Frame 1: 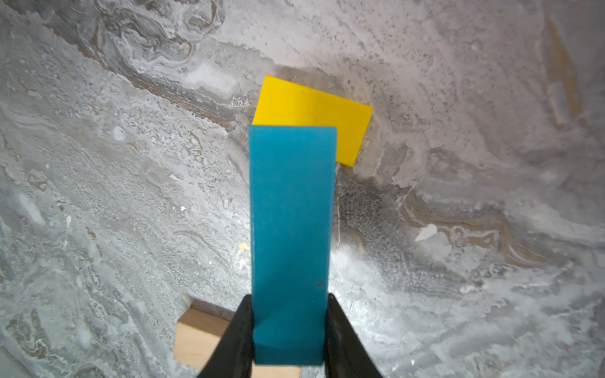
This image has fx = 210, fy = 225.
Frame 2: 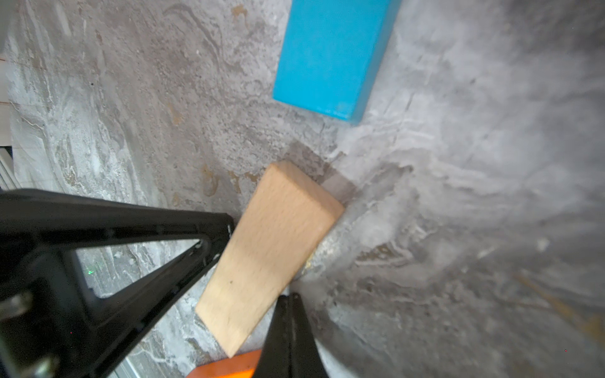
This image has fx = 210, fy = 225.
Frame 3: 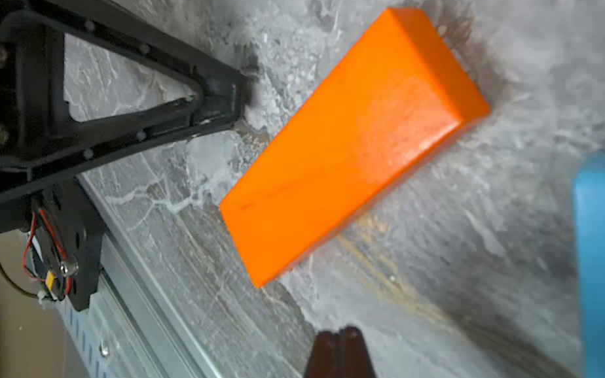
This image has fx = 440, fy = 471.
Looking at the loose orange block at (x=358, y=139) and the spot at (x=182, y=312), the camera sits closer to the loose orange block at (x=358, y=139).
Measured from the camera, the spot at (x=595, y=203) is 68 millimeters away.
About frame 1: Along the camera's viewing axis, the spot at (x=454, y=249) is 121 millimeters out.
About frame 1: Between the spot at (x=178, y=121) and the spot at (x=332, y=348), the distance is 148 millimeters.
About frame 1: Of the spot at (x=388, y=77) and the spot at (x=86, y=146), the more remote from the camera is the spot at (x=86, y=146).
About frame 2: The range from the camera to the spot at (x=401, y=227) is 71 millimeters.
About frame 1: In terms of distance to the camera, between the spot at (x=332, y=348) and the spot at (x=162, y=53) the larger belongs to the spot at (x=162, y=53).
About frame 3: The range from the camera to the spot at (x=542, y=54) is 81 millimeters.
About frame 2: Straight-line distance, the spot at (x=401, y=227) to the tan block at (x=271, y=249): 46 millimeters.
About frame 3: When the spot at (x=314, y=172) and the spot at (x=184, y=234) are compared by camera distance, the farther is the spot at (x=184, y=234).
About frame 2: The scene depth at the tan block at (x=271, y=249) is 78 millimeters.
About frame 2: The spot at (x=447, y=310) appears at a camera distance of 68 millimeters.
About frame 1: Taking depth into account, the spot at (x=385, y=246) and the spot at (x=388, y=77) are 91 millimeters apart.
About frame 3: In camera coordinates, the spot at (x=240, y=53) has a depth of 148 millimeters.
